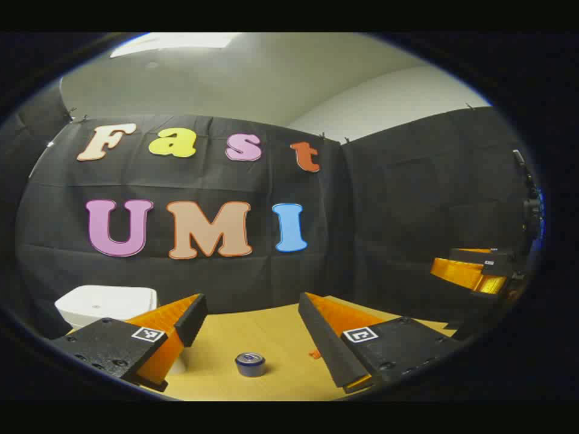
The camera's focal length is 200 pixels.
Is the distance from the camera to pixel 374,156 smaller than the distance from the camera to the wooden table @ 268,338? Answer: no
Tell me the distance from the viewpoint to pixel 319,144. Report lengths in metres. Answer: around 1.035 metres
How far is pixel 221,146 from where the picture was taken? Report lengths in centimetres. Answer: around 82.6 centimetres
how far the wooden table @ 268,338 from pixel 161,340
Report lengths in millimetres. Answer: around 643 millimetres
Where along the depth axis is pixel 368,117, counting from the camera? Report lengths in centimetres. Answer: around 109.6 centimetres
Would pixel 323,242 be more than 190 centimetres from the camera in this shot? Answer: no
